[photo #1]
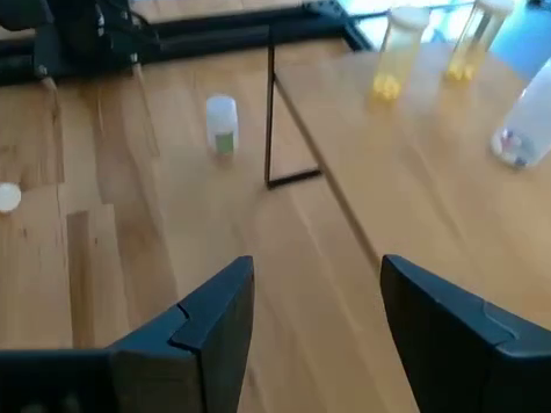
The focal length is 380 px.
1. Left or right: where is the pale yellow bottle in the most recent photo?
Right.
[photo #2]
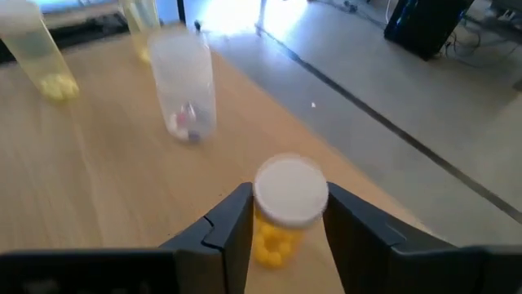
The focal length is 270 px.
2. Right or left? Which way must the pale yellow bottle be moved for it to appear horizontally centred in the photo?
Right.
